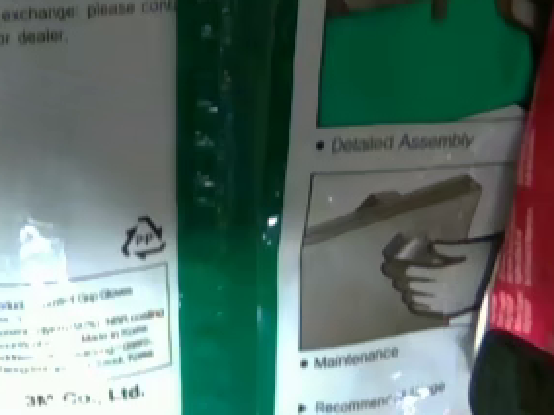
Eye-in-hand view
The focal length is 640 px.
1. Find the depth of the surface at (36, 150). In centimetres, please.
approx. 9.8 centimetres
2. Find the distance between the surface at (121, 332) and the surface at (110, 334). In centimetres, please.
approx. 0.2 centimetres
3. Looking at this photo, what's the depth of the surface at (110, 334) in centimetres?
approx. 11.6 centimetres
